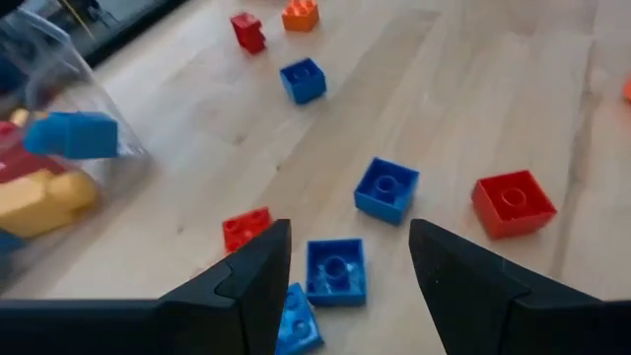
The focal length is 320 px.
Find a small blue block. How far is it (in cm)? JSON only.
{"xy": [335, 270], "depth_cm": 18.0}
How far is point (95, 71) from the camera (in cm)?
38.0
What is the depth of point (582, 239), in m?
0.185
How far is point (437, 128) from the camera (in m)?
0.251
